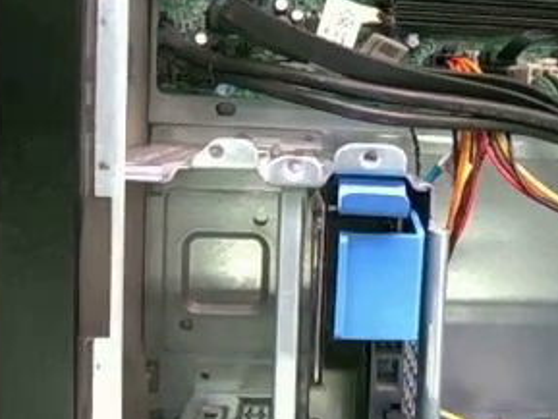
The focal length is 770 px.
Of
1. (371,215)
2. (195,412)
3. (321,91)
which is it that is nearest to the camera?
(371,215)

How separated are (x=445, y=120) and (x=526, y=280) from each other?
12.7cm

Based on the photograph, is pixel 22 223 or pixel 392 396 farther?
pixel 392 396

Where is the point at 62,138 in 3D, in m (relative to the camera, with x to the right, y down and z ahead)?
(-0.045, -0.015, 0.165)

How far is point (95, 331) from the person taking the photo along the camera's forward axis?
6.96 inches

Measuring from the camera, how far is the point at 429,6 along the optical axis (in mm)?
306

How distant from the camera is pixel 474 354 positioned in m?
0.35

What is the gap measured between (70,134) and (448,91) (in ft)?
0.44

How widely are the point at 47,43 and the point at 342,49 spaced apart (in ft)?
0.36

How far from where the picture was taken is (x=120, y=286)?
17.8 cm

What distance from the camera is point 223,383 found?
1.141ft

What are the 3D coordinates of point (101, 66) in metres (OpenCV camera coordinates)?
(-0.038, -0.031, 0.169)

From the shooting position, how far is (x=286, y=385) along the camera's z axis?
0.19 metres

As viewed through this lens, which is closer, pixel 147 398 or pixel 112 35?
pixel 112 35

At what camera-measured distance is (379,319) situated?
186mm

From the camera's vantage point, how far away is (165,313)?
1.131 ft

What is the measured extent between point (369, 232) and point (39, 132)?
7.8 centimetres

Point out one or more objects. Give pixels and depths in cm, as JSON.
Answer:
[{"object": "disk", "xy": [385, 385], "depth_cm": 19.4}]
